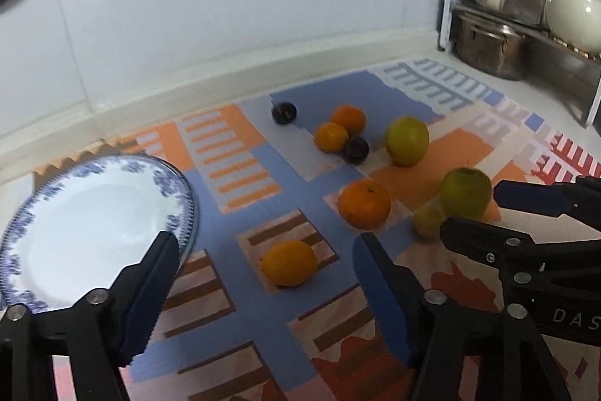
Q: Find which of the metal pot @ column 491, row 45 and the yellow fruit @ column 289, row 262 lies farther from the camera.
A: The metal pot.
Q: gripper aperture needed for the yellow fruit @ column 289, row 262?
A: Approx. 1.5in.
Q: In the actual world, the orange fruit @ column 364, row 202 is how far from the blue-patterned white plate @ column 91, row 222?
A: Approx. 9.8in.
